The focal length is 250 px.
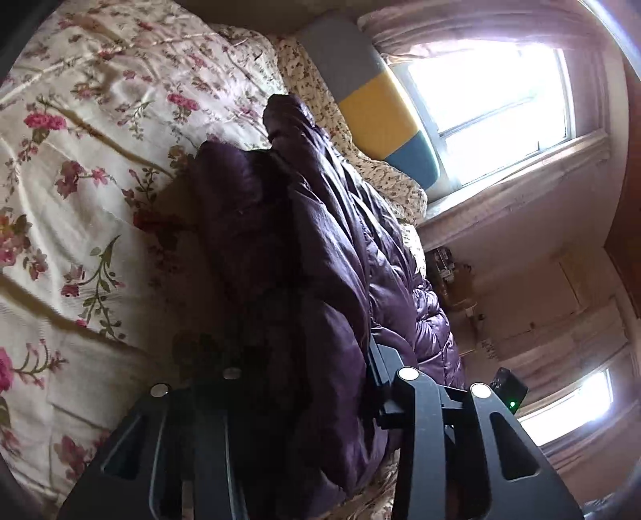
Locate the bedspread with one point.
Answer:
(80, 159)

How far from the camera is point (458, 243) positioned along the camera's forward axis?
6.684 feet

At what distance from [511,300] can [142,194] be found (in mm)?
3300

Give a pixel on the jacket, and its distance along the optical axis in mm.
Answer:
(320, 248), 94 mm

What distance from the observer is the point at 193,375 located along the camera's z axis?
0.091 m

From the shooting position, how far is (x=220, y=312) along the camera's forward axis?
0.119 meters

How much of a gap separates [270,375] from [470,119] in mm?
1847

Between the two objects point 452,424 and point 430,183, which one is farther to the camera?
point 430,183

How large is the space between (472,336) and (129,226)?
7.850 ft

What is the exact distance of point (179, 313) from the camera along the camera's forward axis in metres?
0.098

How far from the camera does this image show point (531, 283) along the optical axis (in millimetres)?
2150

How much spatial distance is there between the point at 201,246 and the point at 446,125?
173.6 cm

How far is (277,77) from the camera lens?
56.2 cm

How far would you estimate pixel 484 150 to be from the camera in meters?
1.349

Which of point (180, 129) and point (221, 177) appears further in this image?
point (180, 129)

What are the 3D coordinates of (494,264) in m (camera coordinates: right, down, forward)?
(1.878, -0.030, 2.180)

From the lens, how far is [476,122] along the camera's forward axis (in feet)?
3.975

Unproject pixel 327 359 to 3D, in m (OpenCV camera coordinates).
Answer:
(0.002, 0.031, 0.079)
